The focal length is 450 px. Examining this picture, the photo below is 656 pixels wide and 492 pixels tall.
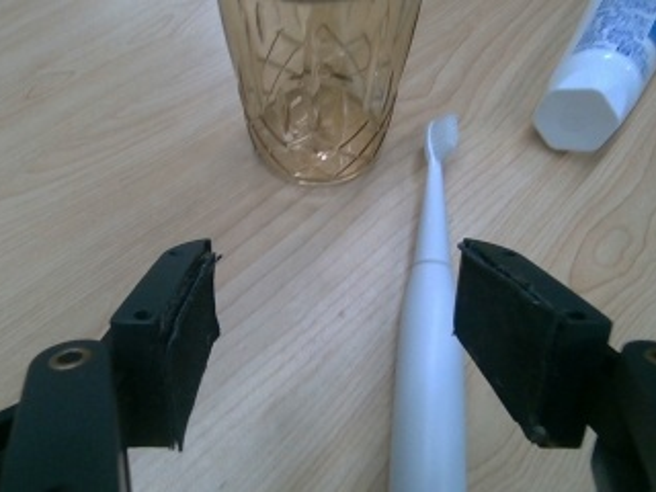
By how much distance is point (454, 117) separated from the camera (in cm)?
21.9

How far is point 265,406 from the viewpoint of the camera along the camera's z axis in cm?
17.3

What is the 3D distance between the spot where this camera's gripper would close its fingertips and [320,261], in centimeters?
9.0

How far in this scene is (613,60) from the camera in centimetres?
21.3

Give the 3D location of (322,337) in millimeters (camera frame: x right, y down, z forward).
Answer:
(-3, 38, 187)

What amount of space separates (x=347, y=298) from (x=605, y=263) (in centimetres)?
11.7

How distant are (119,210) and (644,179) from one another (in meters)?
0.259

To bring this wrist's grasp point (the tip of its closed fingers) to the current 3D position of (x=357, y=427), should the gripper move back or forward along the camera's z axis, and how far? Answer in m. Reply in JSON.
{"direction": "forward", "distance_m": 0.058}

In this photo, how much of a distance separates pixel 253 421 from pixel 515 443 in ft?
0.325

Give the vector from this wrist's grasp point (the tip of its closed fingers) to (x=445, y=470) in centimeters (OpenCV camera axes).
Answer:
(3.9, 6.6, 3.6)

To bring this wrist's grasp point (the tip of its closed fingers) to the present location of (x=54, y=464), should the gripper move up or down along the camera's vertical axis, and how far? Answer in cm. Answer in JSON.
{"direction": "down", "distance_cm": 1.7}

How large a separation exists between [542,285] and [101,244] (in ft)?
0.621

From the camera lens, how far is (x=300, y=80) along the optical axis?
16.8cm

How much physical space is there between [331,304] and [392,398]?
0.149 feet

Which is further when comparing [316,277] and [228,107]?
[228,107]

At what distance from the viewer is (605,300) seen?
0.659 feet

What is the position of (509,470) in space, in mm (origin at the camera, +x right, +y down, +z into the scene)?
(66, 82, 168)

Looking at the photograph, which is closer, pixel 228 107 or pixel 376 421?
pixel 376 421

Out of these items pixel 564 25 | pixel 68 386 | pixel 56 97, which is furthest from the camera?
pixel 564 25

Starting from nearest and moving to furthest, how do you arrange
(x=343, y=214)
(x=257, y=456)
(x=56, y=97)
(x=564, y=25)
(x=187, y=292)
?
(x=187, y=292) → (x=257, y=456) → (x=343, y=214) → (x=56, y=97) → (x=564, y=25)

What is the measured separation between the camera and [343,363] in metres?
0.183

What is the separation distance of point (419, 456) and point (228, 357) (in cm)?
8.1

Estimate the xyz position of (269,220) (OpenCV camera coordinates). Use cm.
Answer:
(-2.8, -1.2, 21.2)

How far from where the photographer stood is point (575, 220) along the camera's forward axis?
21.9cm

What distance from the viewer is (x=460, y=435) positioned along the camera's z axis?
0.157 meters

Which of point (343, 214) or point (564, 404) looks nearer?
point (564, 404)

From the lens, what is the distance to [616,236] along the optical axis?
0.216 metres
